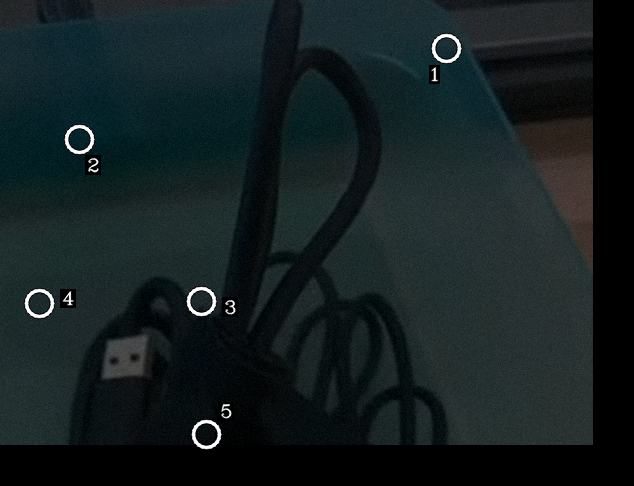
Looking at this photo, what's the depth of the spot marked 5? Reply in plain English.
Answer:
Somewhere near 8.5 cm.
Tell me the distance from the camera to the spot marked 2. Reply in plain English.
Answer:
About 22.2 cm from the camera.
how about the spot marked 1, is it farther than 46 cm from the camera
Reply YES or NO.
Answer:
NO
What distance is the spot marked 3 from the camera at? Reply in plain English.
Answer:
Roughly 22.2 cm.
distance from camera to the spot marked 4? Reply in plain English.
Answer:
The spot marked 4 sits about 21.4 cm away.
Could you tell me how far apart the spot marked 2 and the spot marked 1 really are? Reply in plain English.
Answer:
Around 10.3 cm, point to point.
